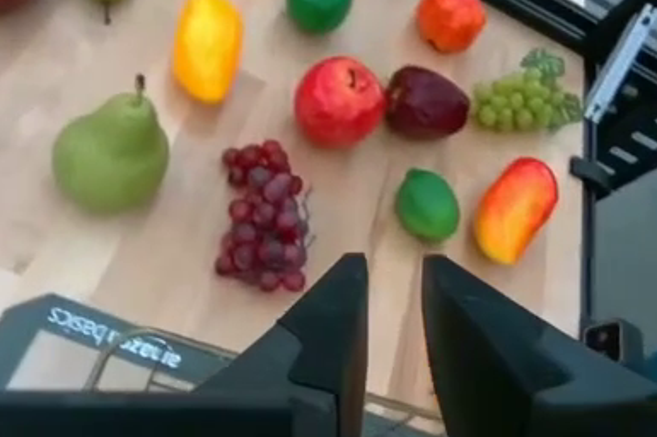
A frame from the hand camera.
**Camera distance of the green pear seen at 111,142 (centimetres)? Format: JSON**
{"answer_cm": 36.5}

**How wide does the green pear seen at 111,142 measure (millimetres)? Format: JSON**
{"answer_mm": 79}

